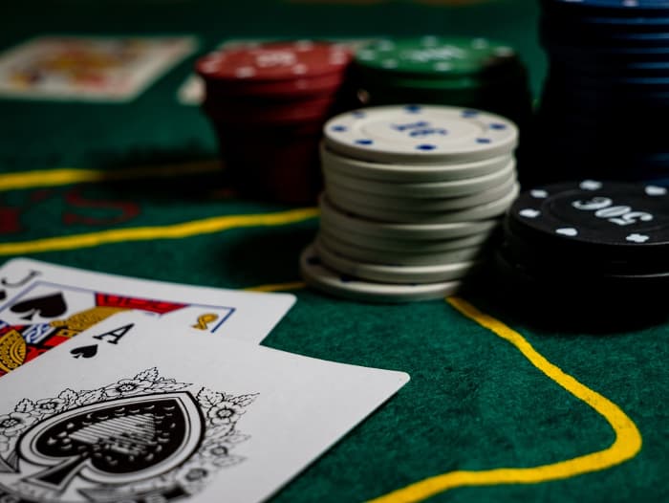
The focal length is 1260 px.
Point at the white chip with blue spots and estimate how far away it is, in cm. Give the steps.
Position in the image: (420, 134)
Edge pixels: (323, 132), (516, 136)
Size in the image = √((516 - 323)² + (136 - 132)²) = 193 px
Real size ≈ 3.9 cm
Distance = focal length × real size / size in the image = 1260 × 3.9 / 193 = 25.5 cm
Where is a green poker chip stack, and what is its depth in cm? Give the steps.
Position in the image: (444, 75)
Edge pixels: (356, 65), (528, 86)
Size in the image = √((528 - 356)² + (86 - 65)²) = 173 px
Real size ≈ 4.0 cm
Distance = focal length × real size / size in the image = 1260 × 4.0 / 173 = 29.1 cm
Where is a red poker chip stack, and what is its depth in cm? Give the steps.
Position in the image: (275, 112)
Edge pixels: (264, 198), (285, 43)
Size in the image = √((285 - 264)² + (198 - 43)²) = 156 px
Real size ≈ 3.7 cm
Distance = focal length × real size / size in the image = 1260 × 3.7 / 156 = 29.9 cm
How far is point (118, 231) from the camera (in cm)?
28.8
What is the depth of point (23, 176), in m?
0.32
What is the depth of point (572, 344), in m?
0.24
